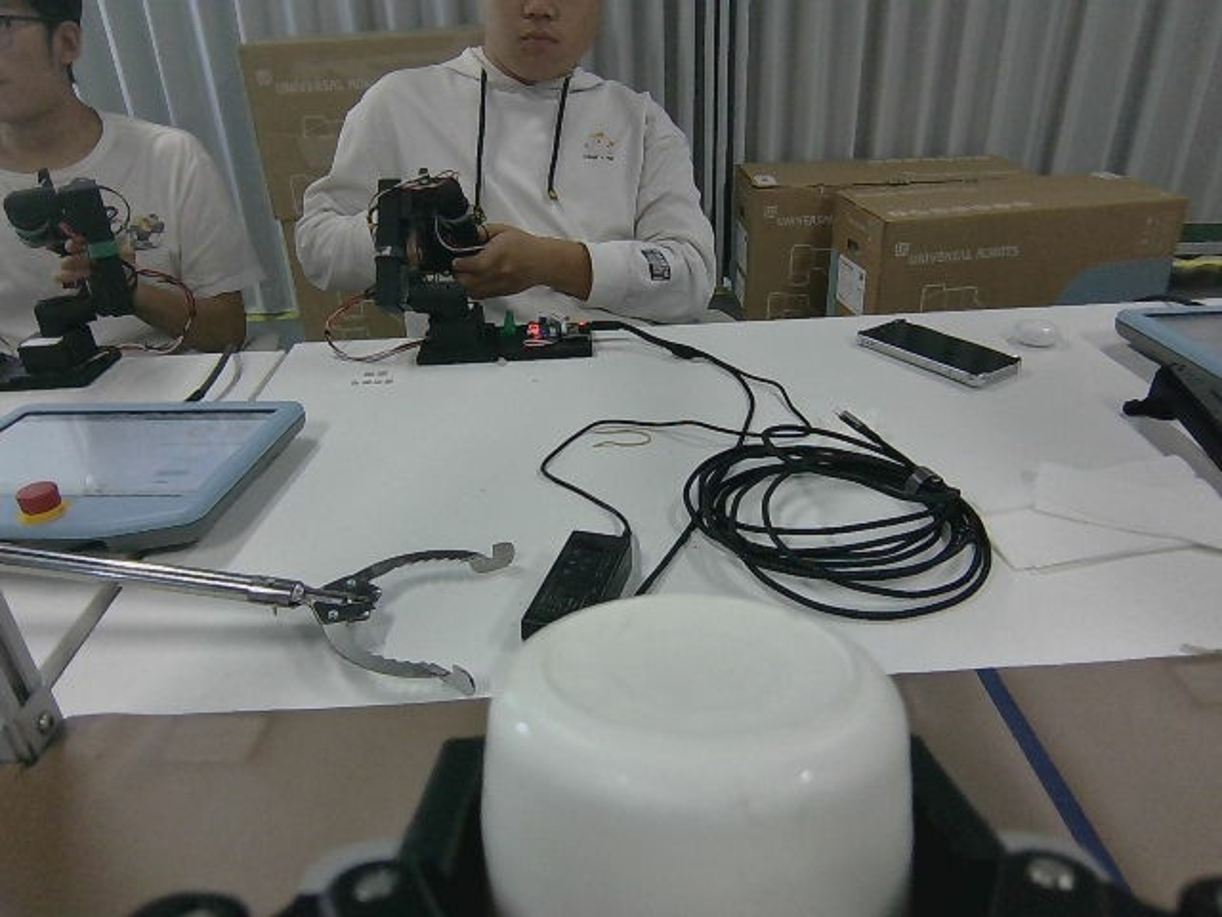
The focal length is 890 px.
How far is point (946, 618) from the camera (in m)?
0.60
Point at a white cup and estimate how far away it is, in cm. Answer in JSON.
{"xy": [697, 753], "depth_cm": 10.4}
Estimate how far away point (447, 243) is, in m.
1.09
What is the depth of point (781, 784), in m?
0.10
